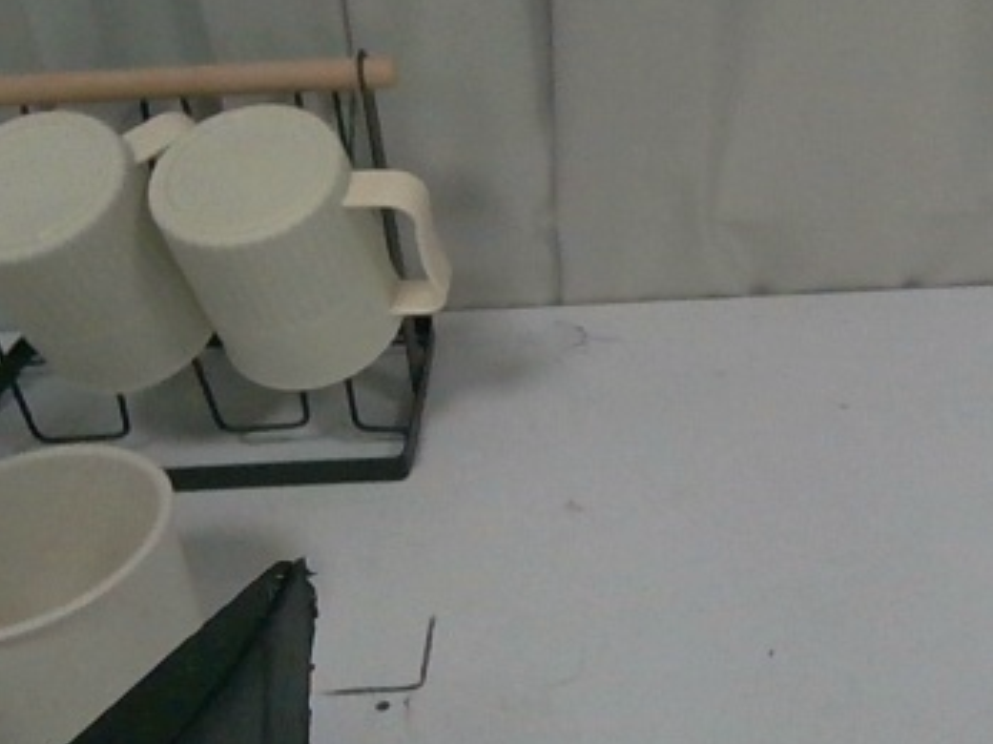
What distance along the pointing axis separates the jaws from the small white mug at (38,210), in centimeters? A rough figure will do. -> 30 centimeters
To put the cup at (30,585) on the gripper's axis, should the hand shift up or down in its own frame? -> down
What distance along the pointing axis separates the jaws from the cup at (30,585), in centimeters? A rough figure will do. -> 23 centimeters
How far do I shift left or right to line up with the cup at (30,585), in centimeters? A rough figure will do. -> 23 centimeters left
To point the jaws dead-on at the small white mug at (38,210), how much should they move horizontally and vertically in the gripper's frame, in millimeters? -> 229 millimeters left; 106 millimeters down
